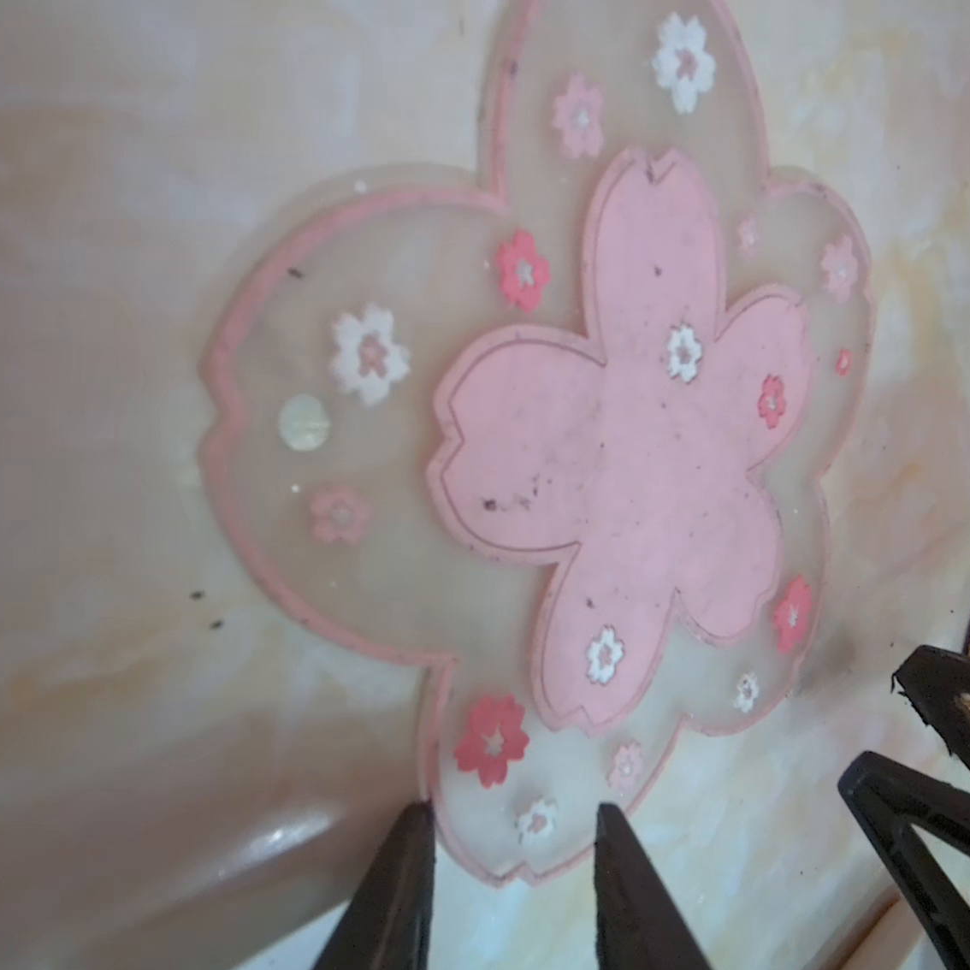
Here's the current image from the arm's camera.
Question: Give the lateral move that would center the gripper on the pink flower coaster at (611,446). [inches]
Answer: 0.8 inches to the right, approximately.

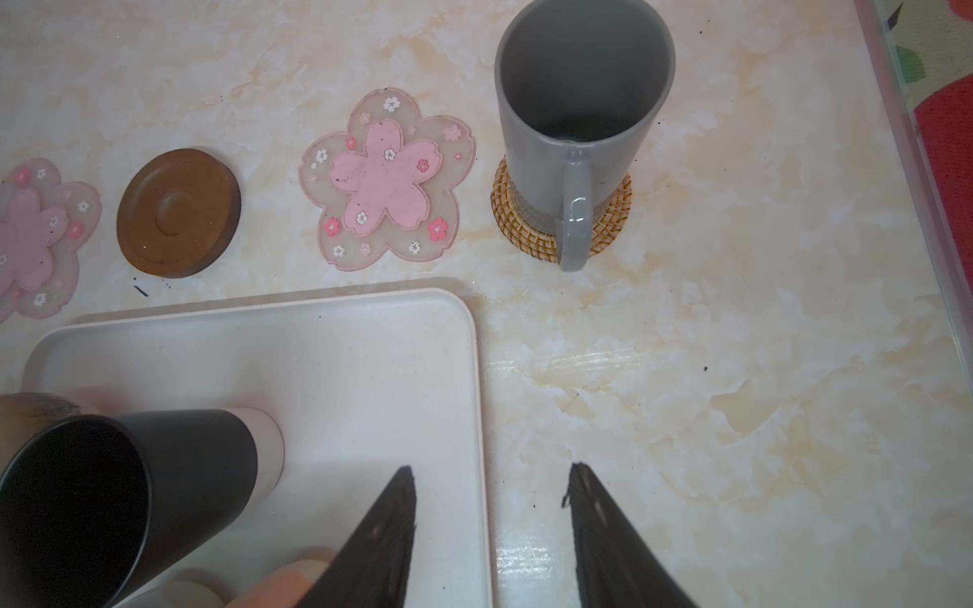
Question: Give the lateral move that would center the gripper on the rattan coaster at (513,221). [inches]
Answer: 0.8 inches to the right, approximately.

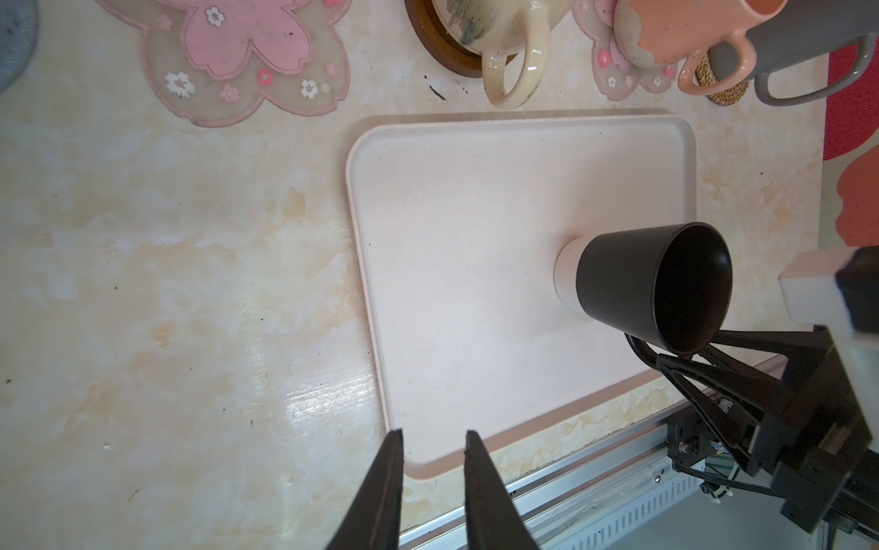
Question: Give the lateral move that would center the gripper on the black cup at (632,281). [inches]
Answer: 5.5 inches to the right, approximately.

